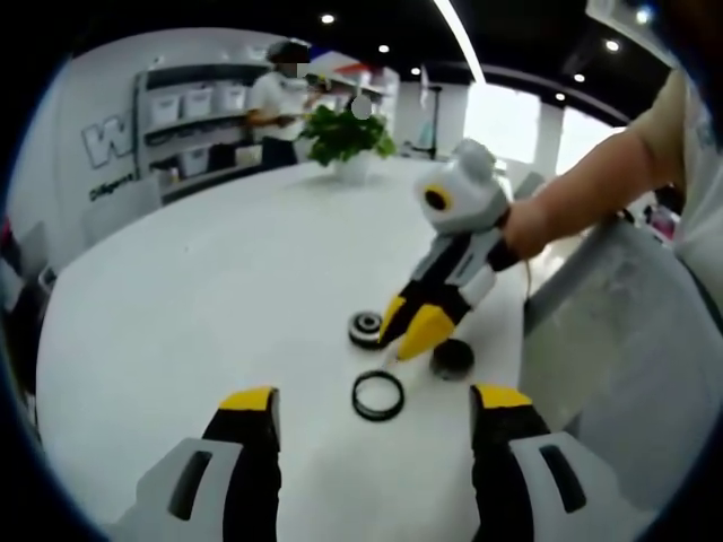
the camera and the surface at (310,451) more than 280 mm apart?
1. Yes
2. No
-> 2
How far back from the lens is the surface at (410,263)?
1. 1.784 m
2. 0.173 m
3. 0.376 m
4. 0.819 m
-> 3
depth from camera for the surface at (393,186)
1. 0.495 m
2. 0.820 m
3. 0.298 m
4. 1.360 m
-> 2
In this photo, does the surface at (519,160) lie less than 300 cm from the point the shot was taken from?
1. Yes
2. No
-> 2
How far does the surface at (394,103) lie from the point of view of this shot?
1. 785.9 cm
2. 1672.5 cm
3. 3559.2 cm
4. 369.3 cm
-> 4
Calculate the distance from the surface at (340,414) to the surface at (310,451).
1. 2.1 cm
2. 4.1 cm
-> 2
